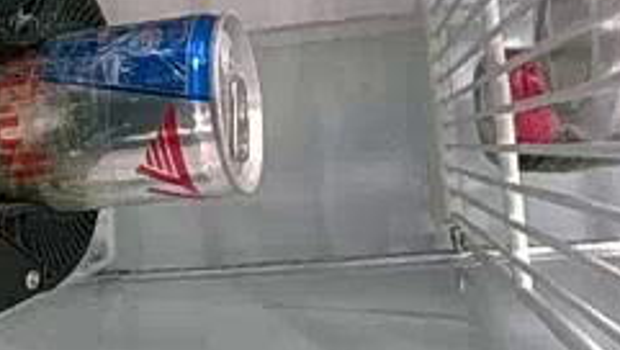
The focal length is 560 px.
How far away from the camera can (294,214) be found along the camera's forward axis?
18.05 inches

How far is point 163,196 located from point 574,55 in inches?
5.19

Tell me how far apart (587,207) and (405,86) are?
29.1 centimetres

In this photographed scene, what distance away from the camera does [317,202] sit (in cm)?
45.6

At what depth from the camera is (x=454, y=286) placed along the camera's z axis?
349mm

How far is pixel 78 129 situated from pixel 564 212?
1.308 ft

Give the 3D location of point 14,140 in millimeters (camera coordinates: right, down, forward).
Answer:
(-80, -9, 146)

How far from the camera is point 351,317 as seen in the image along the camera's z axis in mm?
302

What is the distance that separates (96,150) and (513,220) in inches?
7.34

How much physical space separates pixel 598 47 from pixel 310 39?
1.031 ft

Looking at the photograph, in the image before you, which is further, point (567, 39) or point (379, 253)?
point (379, 253)

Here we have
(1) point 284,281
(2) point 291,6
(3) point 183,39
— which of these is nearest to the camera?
(3) point 183,39

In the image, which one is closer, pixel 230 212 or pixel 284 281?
pixel 284 281

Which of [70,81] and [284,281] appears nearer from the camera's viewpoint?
[70,81]

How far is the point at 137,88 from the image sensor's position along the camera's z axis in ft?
0.464

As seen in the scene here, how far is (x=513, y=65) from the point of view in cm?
22.3

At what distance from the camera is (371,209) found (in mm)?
451

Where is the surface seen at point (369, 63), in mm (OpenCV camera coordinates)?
(47, -91, 449)

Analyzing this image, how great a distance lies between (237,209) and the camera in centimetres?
46.4

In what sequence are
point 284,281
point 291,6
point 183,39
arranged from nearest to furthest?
point 183,39
point 284,281
point 291,6

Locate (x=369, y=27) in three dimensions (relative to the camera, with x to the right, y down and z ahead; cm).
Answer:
(4.7, -12.0, 44.5)

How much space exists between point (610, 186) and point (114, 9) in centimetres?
42.7

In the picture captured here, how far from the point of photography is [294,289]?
1.244 ft
